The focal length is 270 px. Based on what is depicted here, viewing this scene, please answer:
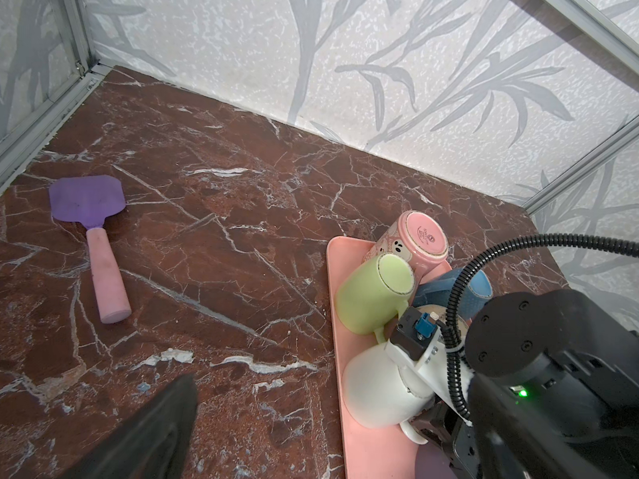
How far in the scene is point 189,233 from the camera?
0.386m

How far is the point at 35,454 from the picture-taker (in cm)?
23.5

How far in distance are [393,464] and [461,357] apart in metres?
0.187

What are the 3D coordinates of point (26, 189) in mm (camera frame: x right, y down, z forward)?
(-350, -56, 344)

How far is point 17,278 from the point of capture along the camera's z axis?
11.58 inches

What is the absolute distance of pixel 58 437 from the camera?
9.60 inches

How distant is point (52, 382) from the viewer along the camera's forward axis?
0.261 m

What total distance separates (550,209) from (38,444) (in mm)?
1147

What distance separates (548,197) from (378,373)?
0.867 metres

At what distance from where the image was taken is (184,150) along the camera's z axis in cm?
46.2

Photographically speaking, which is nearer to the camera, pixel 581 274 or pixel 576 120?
pixel 576 120

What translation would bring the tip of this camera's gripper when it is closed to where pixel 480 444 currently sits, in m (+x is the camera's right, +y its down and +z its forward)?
(0.047, 0.011, -0.010)

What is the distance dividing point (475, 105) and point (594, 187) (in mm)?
439

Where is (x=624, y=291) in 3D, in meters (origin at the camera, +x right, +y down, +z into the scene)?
(0.751, 0.120, 0.617)

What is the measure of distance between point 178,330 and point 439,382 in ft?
0.914

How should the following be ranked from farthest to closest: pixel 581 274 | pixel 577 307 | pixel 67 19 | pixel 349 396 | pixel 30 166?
pixel 581 274 > pixel 67 19 > pixel 30 166 > pixel 349 396 > pixel 577 307

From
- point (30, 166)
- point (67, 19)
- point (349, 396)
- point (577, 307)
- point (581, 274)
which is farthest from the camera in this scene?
point (581, 274)

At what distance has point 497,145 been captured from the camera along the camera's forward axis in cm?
69.7

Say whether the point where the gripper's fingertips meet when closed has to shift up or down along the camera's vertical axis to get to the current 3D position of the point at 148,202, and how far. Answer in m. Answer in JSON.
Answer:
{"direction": "up", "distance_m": 0.099}

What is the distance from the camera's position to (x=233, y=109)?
567 millimetres

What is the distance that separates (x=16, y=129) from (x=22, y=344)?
13.74 inches

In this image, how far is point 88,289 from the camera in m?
0.309

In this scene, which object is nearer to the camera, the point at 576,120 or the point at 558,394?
the point at 558,394

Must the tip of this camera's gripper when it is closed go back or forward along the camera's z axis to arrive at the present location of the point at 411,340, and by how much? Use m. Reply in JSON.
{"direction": "forward", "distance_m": 0.138}

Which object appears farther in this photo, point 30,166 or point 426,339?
point 30,166

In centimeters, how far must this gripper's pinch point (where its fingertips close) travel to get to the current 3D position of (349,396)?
26.9

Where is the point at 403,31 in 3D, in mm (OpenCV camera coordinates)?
(164, -376, 509)
